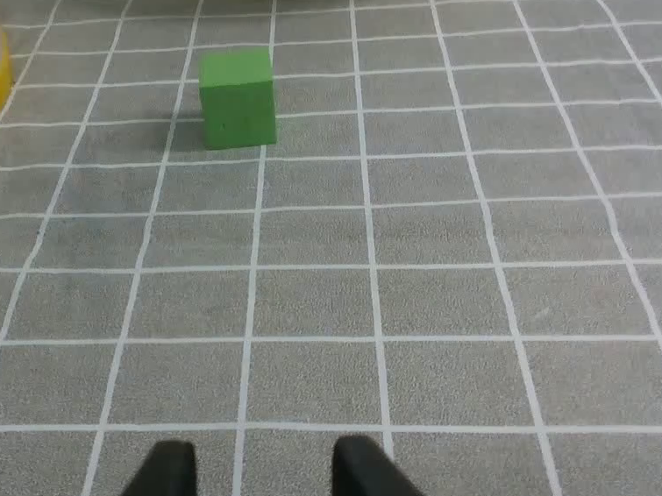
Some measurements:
> Planning a pinch grasp on the small green cube located at (238, 97): how wide is it? [cm] Digits only.
3.4
> Please report the distance between the lens and the small green cube located at (238, 97). [cm] Digits only.
37.3
